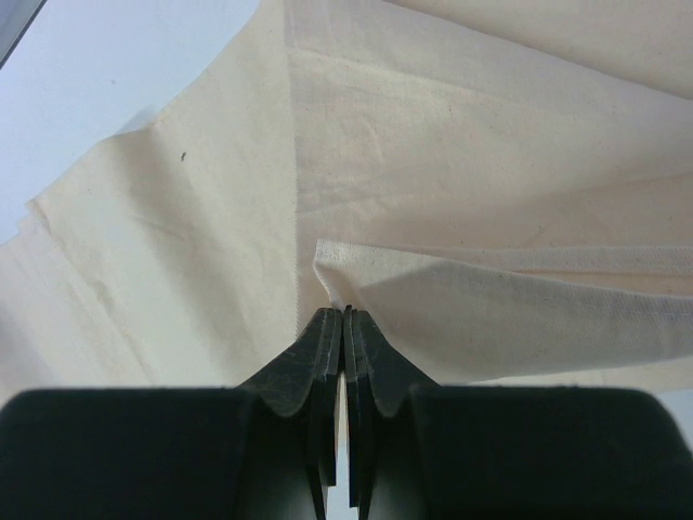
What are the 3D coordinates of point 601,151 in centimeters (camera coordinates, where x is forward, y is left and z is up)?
(21.0, -12.8, 5.3)

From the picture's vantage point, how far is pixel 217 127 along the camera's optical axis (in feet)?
1.031

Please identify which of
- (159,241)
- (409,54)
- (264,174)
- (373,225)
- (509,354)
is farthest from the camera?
(159,241)

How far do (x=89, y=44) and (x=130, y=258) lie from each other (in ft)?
0.600

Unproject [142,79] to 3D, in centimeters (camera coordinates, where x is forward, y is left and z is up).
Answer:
(33.6, 16.1, 14.3)

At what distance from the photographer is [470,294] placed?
166 millimetres

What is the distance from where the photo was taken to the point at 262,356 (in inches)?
14.10

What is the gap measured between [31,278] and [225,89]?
0.391 metres

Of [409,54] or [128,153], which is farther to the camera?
[128,153]

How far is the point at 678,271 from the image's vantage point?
0.195 m

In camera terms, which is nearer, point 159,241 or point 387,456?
point 387,456

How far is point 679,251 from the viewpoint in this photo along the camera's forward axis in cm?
19.8

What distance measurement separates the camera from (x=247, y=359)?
358mm

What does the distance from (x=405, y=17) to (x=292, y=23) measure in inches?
2.92

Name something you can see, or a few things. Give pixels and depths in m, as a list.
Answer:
- cloth [433,163]: 0.250 m

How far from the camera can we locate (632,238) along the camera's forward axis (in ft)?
0.703

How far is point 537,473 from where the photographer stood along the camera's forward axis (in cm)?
2.9

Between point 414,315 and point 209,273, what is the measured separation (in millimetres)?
233
